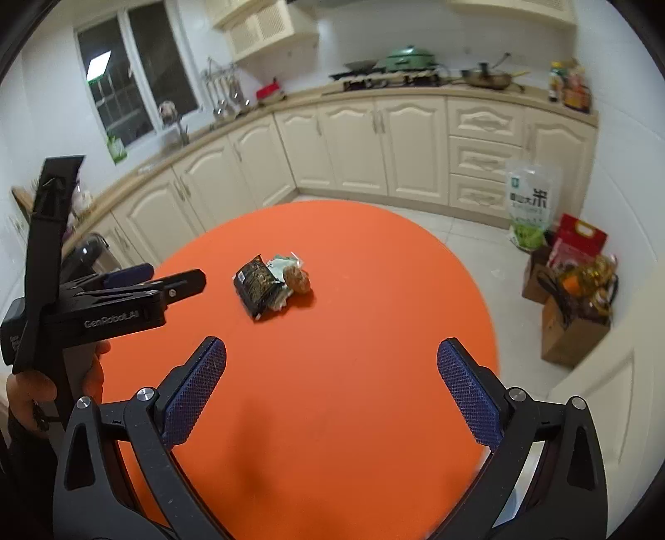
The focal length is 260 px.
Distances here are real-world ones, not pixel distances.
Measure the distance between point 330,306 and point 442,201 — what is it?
1.390 m

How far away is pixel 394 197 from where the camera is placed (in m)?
1.591

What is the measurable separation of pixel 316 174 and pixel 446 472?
6.203ft

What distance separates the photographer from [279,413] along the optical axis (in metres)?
0.195

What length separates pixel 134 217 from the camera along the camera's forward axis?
3.492ft

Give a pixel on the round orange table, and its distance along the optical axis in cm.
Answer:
[374, 249], 32.5 cm

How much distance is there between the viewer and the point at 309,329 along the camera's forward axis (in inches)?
10.09

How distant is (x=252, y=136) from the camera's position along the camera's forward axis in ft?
5.090

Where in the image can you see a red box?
(578, 241)

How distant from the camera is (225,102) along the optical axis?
174.3 centimetres

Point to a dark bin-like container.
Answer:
(89, 249)

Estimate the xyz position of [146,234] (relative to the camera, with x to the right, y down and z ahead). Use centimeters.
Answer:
(-102.4, -18.5, 115.2)

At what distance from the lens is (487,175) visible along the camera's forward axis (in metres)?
1.113

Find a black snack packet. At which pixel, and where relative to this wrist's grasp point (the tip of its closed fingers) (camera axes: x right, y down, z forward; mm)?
[258, 287], offset (-85, -15, 159)

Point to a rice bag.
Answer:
[530, 204]

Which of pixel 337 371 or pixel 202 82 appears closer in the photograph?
pixel 337 371

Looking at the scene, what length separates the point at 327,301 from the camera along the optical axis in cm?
27.9

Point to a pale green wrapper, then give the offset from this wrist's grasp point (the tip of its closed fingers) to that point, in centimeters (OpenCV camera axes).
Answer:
(281, 264), offset (-6.1, -4.1, 17.8)

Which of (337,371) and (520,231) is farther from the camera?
(520,231)

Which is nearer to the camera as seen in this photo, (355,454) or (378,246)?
(355,454)

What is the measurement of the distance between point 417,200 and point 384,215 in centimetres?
126.8

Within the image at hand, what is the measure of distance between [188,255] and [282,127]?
158.5 cm

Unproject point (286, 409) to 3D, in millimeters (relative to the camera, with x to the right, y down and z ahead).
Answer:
(-39, 123, 196)
